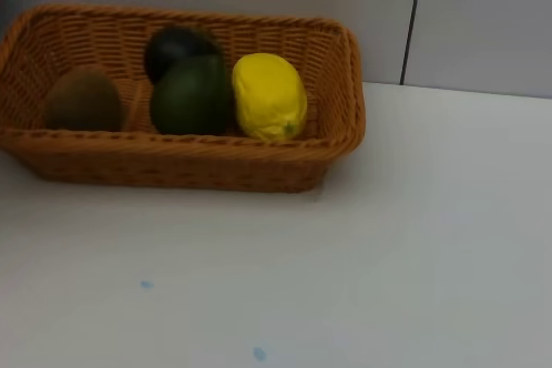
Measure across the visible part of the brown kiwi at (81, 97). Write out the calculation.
Actual size ≈ 5.7 cm
Opposite edges: (46, 97), (120, 99)
Apparent size = √((120 - 46)² + (99 - 97)²) = 74 px
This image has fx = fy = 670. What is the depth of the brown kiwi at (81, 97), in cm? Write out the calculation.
Distance = focal length · actual size / apparent size = 670 · 5.7 / 74 = 51.6 cm
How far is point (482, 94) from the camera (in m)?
0.693
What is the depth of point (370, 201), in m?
0.568
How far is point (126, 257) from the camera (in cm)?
50.4
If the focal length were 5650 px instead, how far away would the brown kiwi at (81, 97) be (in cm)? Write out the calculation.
Distance = focal length · actual size / apparent size = 5650 · 5.7 / 74 = 435.2 cm
